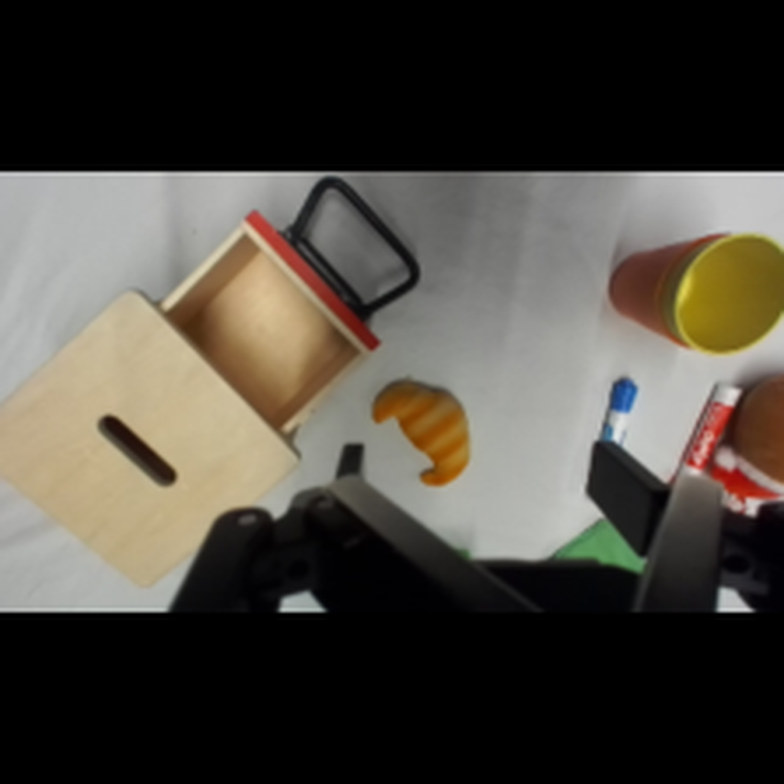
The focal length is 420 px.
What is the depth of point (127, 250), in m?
0.351
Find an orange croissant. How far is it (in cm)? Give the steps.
Pixel: (432, 421)
Endpoints: (396, 386), (464, 470)
Size in pixels = sqrt((464 - 396)^2 + (470 - 386)^2) = 108 px
Real size: about 10.6 cm
Distance from the camera = focal length * real size / size in pixels = 420 * 10.6 / 108 = 41.2 cm
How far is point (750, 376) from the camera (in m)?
0.418
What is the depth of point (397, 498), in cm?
43.4
